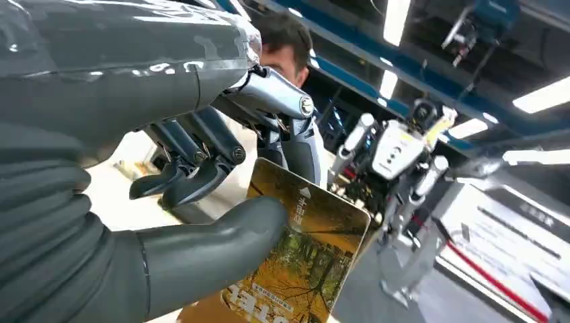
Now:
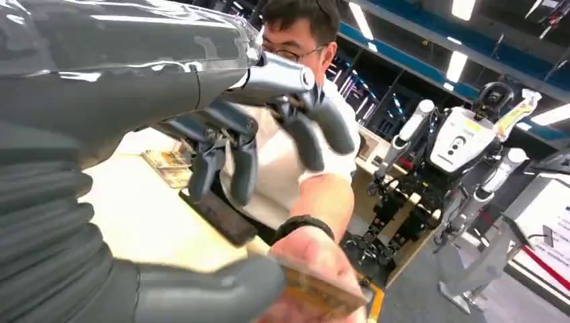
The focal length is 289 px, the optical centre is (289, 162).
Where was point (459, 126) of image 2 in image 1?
[395, 137]
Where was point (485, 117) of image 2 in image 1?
[416, 130]
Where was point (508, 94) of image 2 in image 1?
[432, 110]
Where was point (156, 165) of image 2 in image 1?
[131, 176]
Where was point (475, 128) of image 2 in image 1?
[408, 139]
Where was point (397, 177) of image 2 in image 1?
[343, 185]
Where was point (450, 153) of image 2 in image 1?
[388, 161]
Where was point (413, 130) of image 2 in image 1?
[357, 142]
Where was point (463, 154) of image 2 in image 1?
[399, 162]
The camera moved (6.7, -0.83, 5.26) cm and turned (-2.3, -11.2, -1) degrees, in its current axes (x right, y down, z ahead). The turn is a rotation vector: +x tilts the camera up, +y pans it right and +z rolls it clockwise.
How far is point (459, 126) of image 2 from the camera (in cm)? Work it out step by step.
Match in image 1: (395, 137)
Lens distortion: small
Without the rotation = (395, 137) rotated by (2.3, 11.2, 1) degrees = (466, 125)
Disparity in x = 466 - 459 = 7 px, too small to triangulate
Estimated depth ≈ 162.2 cm
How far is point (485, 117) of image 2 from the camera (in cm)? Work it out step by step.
Match in image 1: (416, 130)
Lens distortion: small
Without the rotation = (416, 130) rotated by (2.3, 11.2, 1) degrees = (493, 117)
Disparity in x = 493 - 485 = 8 px, too small to triangulate
Estimated depth ≈ 161.5 cm
